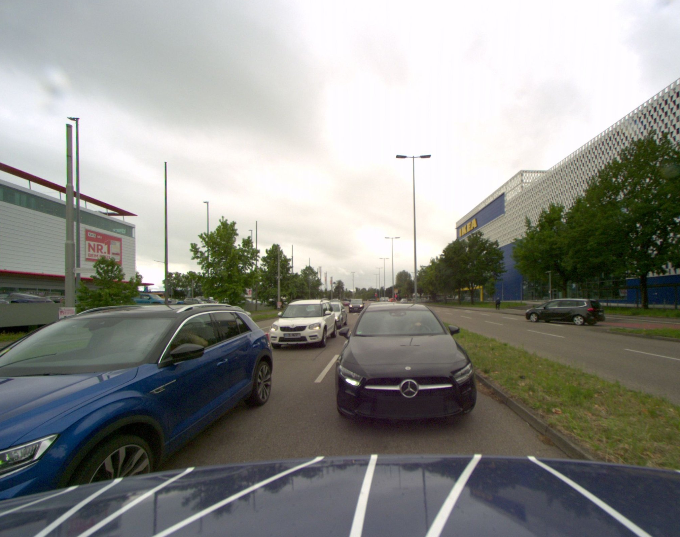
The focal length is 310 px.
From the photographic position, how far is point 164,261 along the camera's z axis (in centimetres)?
2308

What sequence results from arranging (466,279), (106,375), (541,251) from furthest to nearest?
(466,279)
(541,251)
(106,375)

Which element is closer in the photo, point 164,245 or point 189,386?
point 189,386

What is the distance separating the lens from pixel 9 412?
2223mm

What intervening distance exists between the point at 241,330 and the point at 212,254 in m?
31.1

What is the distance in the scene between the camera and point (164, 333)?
326 cm

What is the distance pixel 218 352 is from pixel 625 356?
10.3 m

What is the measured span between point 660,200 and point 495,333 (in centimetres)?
2467

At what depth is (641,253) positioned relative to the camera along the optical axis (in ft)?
82.0

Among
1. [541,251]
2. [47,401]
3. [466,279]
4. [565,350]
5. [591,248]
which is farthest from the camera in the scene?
[466,279]

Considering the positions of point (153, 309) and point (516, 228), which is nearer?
point (153, 309)

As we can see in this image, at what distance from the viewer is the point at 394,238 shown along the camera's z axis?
52986mm

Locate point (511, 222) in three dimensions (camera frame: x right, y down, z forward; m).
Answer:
(44.94, -12.00, 76.99)

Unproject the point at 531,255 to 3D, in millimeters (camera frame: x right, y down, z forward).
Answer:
(24538, -1763, 36897)

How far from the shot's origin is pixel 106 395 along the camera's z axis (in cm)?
242

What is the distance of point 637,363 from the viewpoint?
6.61 m

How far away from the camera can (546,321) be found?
18.3 m

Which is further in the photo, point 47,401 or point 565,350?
point 565,350

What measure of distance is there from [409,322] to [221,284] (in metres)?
33.3

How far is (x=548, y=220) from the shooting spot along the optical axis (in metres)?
39.5

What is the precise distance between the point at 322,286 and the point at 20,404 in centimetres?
7369

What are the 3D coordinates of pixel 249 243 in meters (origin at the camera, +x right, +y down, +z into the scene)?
(-9.30, -2.47, 34.15)

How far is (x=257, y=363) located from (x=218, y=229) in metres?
31.5
